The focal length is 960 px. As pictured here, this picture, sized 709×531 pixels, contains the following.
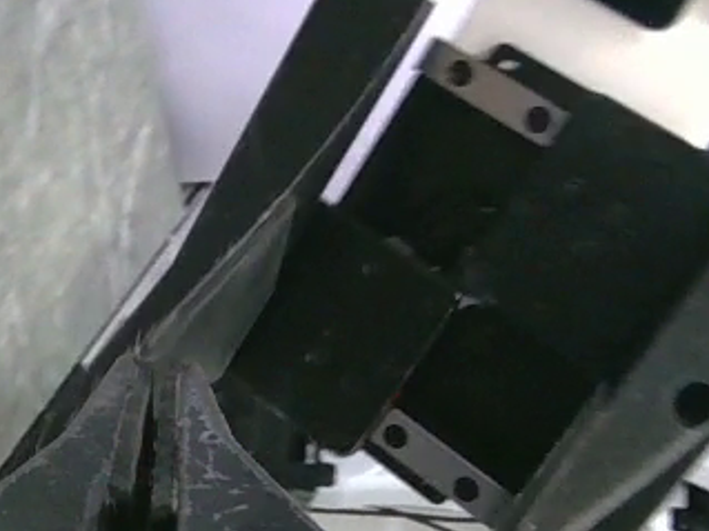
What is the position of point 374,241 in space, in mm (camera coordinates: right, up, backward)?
(4, 6, -220)

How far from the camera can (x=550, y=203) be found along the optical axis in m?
0.209

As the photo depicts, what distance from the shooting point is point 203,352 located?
0.644ft

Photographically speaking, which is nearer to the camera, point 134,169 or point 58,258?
point 58,258

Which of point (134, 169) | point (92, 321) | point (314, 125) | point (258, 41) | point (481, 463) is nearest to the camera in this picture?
point (314, 125)

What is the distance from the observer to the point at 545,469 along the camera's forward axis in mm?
176

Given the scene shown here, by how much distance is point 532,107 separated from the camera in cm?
21.5

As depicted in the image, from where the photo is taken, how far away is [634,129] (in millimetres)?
203

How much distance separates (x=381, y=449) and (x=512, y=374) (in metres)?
0.037

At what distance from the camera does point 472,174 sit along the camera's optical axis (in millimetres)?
222

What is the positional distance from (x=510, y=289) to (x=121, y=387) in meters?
0.112

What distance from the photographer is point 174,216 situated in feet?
2.398

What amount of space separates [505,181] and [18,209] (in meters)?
0.364

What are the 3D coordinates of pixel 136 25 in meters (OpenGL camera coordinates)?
(-0.157, 0.173, -0.675)

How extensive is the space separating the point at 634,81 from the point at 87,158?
17.39 inches

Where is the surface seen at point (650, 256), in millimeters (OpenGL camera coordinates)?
(59, 2, -206)

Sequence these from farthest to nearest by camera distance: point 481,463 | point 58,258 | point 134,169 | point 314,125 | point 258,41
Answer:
point 258,41, point 134,169, point 58,258, point 481,463, point 314,125

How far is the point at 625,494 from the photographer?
17.7 centimetres

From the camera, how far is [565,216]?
0.684 feet

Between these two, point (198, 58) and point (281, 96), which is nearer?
point (281, 96)

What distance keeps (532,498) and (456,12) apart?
0.586m

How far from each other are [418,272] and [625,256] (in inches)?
1.67

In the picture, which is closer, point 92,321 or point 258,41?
point 92,321
